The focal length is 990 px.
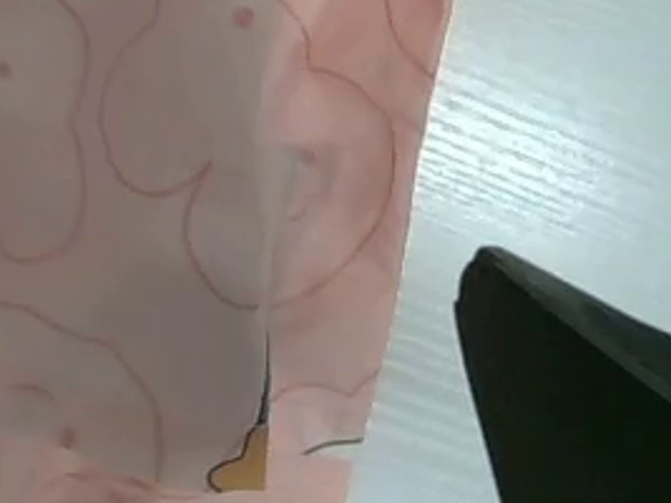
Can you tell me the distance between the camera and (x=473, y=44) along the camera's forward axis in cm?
26.3

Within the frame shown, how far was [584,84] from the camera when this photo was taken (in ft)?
0.886

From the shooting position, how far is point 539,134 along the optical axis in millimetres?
271

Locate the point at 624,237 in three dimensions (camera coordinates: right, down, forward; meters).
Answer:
(0.076, -0.005, 0.280)

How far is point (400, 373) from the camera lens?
27.9 cm

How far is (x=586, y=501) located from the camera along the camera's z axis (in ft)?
0.374

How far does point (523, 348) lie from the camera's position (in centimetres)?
13.0

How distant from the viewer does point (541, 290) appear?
129 mm

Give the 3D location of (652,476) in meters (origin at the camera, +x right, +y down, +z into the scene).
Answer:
(0.028, 0.020, 0.099)

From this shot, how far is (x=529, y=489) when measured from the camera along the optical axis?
0.430 ft

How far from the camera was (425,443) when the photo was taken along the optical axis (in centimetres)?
28.4

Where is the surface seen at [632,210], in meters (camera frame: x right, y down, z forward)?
(0.078, -0.012, 0.279)
